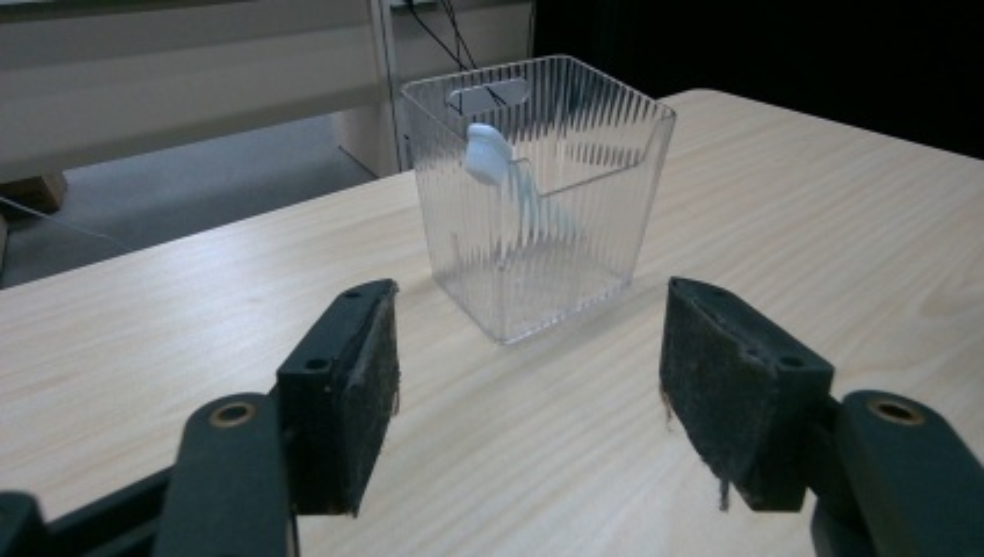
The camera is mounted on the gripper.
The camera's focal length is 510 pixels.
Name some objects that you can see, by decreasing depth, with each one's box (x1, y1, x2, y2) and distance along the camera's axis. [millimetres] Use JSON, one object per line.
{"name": "brown cardboard box", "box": [0, 172, 67, 218], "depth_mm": 1739}
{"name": "clear plastic container", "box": [401, 56, 675, 343], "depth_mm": 263}
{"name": "light blue plastic object", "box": [464, 123, 578, 234], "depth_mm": 177}

